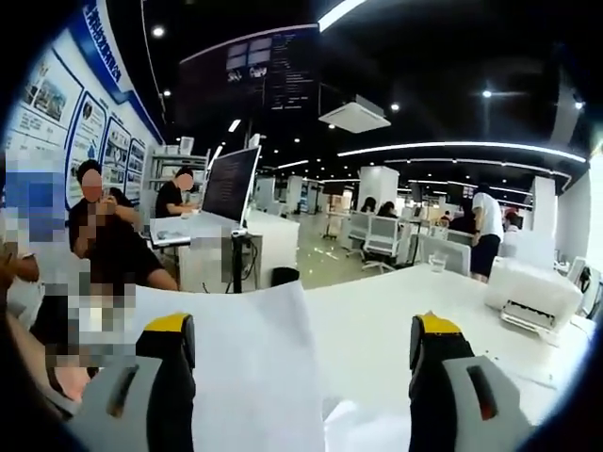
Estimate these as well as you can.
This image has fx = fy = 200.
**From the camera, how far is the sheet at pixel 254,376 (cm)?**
Approximately 13.0 cm.

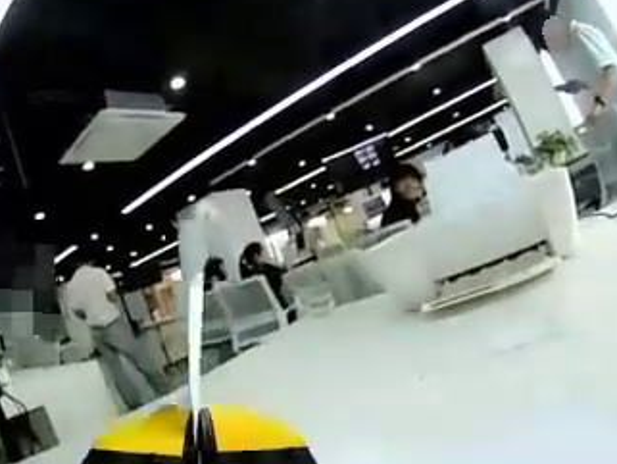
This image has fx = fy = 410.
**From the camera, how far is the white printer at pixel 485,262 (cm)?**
Approximately 72.9 cm.

